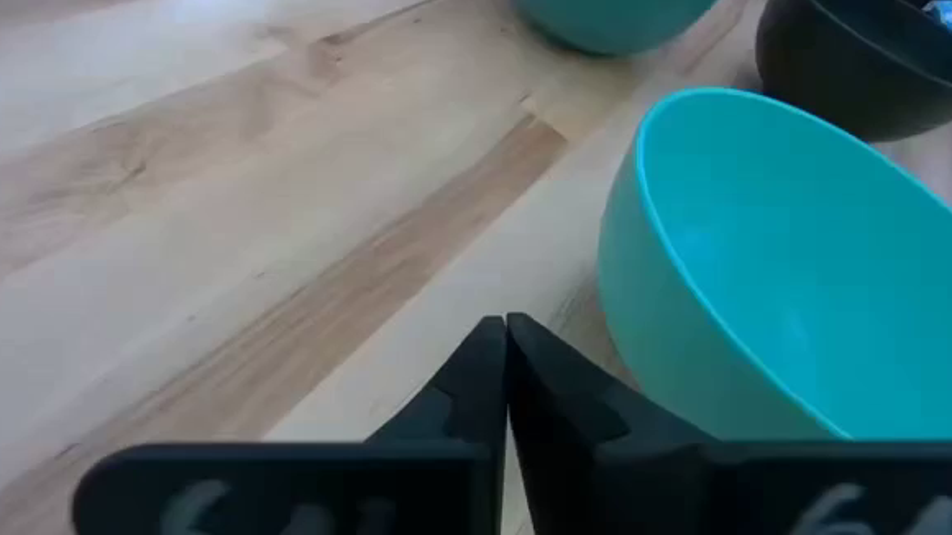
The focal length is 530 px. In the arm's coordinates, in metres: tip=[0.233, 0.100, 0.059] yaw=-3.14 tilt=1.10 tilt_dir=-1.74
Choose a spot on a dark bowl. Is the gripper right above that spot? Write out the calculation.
Dark bowl: pixel (862, 61)
Spot straight below the gripper: (414, 455)
Gap right in the image: about 0.235 m
Gap up in the image: about 0.224 m
Image right, in the arm's axes = (cos(yaw), sin(yaw)) = (cos(-3.14), sin(-3.14)) = (-1.000, -0.002)
Image up, in the arm's axes = (-sin(yaw), cos(yaw)) = (0.002, -1.000)
Move = gap right * image right + gap up * image up = 0.235 * (-1.000, -0.002) + 0.224 * (0.002, -1.000) = (-0.235, -0.224) m
Goal = tip + move = (0.233, 0.100) + (-0.235, -0.224) = (-0.002, -0.124) m
Length of the move = sqrt((-0.235)^2 + (-0.224)^2) = 0.325 m
Lined up (within 0.02 m)? 0.325 >= 0.02, so no
